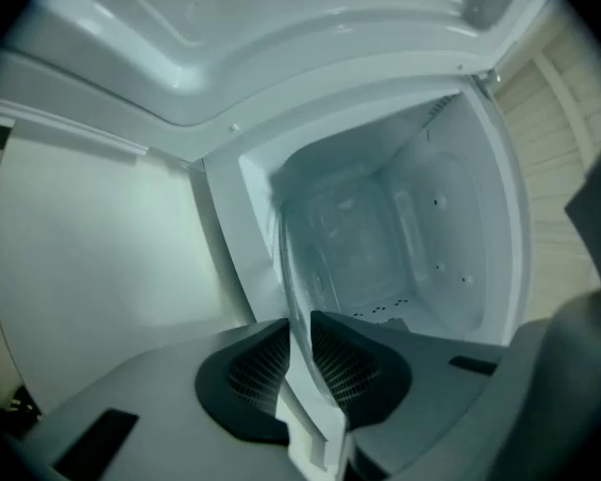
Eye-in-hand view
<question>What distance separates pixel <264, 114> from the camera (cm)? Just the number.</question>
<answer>7.2</answer>
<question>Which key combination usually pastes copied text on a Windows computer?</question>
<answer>Ctrl + V</answer>
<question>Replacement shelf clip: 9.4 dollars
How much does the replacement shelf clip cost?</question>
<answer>9.4 dollars</answer>
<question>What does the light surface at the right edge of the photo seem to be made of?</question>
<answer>Wood or a wood-look material</answer>
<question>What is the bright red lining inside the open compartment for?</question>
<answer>The lining inside the open compartment isn't red; it is a pale, whitish colour.</answer>
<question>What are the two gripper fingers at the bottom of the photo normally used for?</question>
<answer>They are used to grasp and hold objects.</answer>
